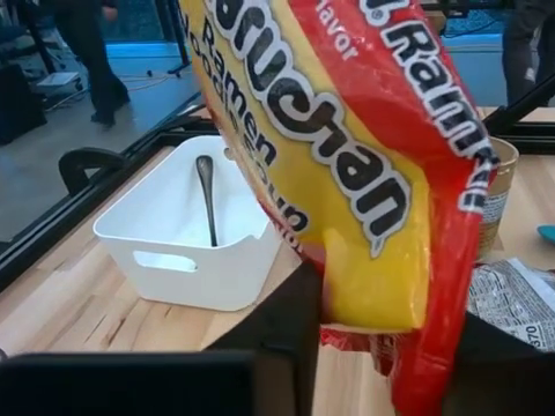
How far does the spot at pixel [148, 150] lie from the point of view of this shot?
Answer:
Close to 62 cm.
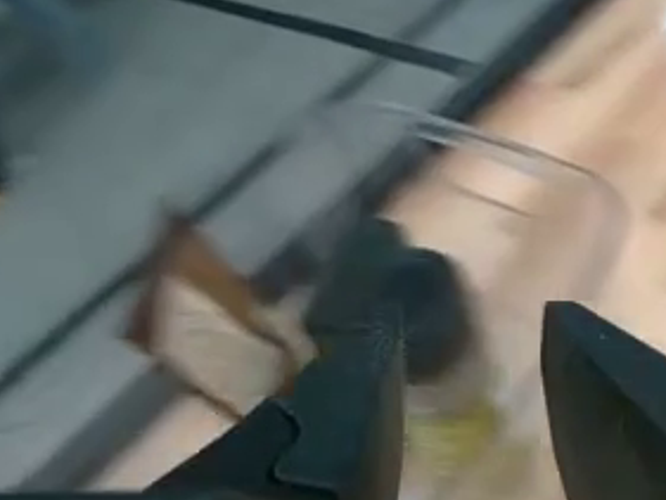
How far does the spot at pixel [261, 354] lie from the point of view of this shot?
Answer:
Close to 33 cm.
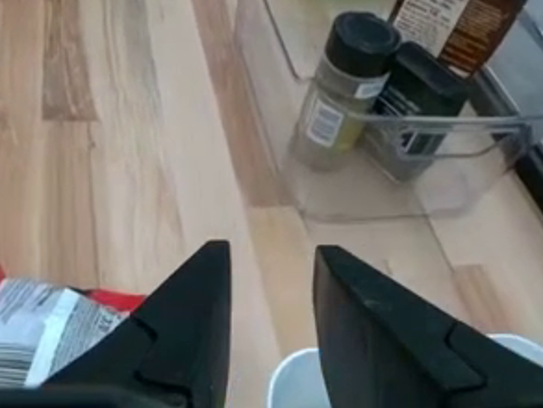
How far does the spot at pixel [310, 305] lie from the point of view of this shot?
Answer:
Close to 37 cm.
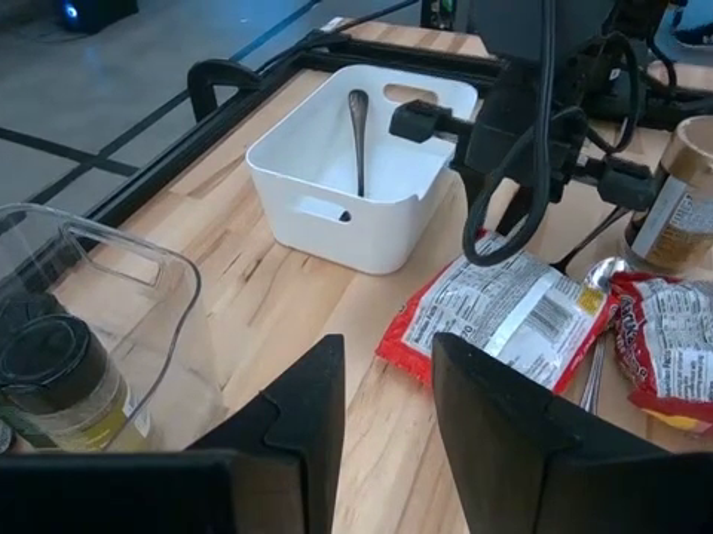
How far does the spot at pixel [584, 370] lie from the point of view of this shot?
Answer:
Close to 33 cm.
